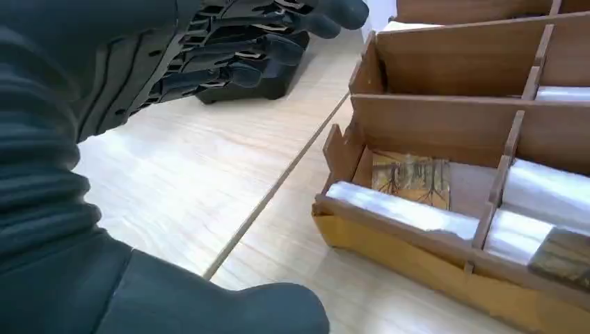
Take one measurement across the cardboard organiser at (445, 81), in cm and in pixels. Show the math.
True size ≈ 16.7 cm
Opposite edges: (451, 26), (451, 296)
Apparent size = 296 − 26 = 270 px
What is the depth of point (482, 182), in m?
0.19
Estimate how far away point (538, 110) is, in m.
0.15
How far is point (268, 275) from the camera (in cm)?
24.5
